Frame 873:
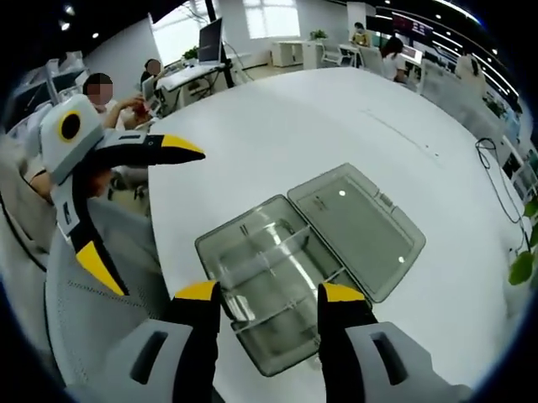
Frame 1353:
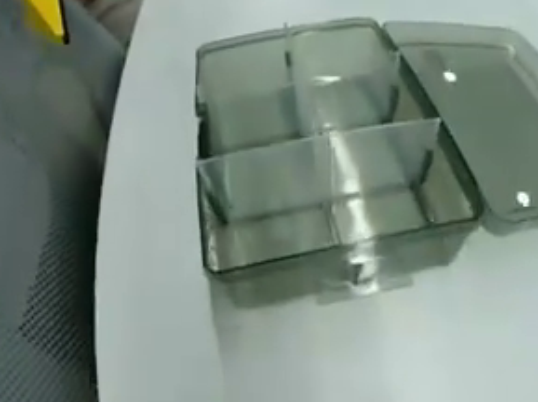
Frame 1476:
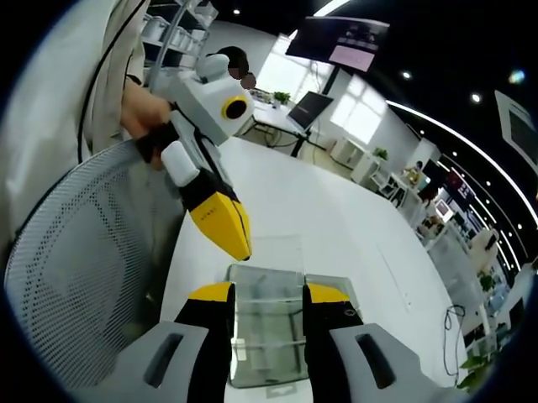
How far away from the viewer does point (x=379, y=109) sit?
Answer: 3.983 metres
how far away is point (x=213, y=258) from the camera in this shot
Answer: 0.265 metres
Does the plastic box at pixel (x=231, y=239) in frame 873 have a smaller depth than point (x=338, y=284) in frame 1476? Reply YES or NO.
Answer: YES
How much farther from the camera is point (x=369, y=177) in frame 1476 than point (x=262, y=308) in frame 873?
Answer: 3.155 metres
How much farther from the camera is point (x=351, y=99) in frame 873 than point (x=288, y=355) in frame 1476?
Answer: 0.264 metres
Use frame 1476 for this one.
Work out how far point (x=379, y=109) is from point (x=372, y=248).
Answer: 5.468 metres
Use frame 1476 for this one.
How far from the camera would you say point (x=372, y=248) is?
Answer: 0.483 metres
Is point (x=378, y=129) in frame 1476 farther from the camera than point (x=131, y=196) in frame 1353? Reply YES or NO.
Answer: YES
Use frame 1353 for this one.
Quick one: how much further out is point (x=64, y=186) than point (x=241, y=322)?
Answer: 0.091 metres
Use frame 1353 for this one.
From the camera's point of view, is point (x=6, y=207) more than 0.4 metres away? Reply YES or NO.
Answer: NO
